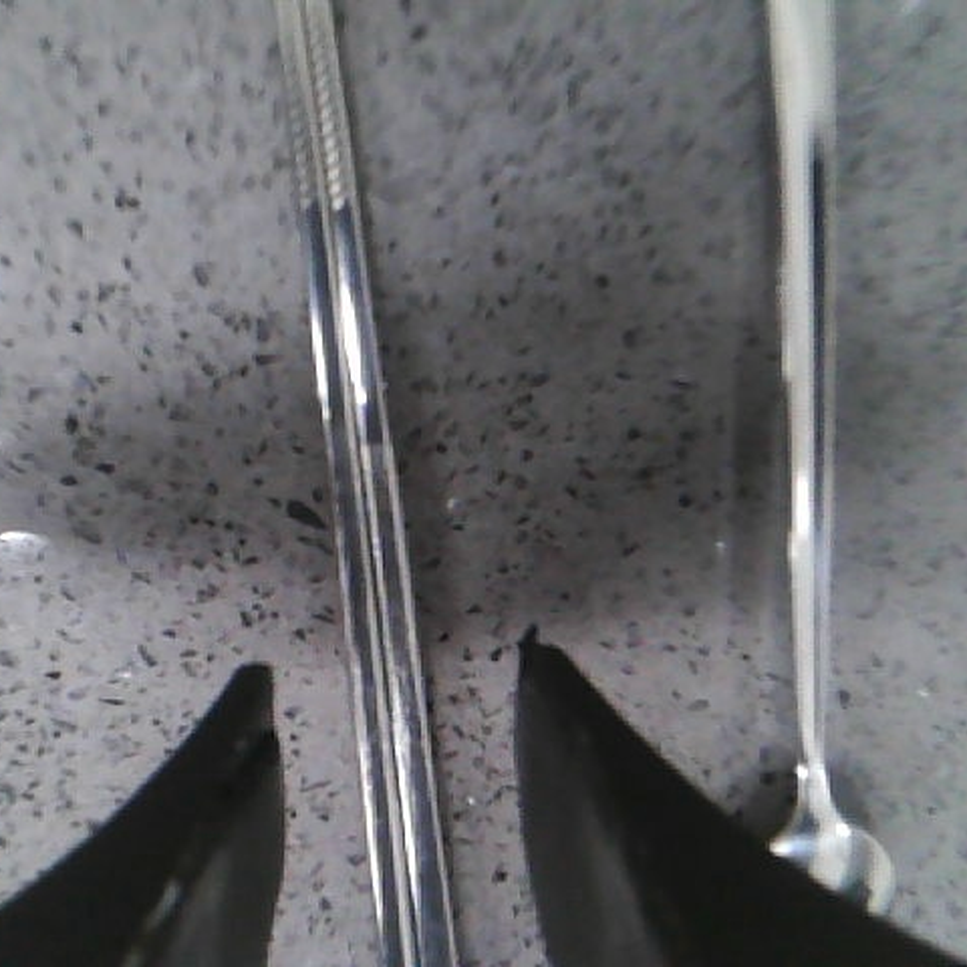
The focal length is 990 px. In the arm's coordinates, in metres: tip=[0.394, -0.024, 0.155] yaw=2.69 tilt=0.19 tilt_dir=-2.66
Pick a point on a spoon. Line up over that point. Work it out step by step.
Spoon: pixel (820, 841)
Going straight down, the gripper lands at: (373, 607)
Offset right in the picture ≈ 0.080 m
Offset up in the picture ≈ -0.051 m
Picture right, in the arm's axes = (cos(yaw), sin(yaw)) = (cos(2.69), sin(2.69)) = (-0.900, 0.436)
Picture up, in the arm's axes = (-sin(yaw), cos(yaw)) = (-0.436, -0.900)
Move = offset right * picture right + offset up * picture up = 0.080 * (-0.900, 0.436) + (-0.051) * (-0.436, -0.900) = (-0.050, 0.081) m
Goal = tip + move = (0.394, -0.024) + (-0.050, 0.081) = (0.344, 0.057) m
Length of the move = sqrt((-0.050)^2 + 0.081^2) = 0.095 m
Lined up before the move (within 0.02 m)? 0.095 >= 0.02, so no
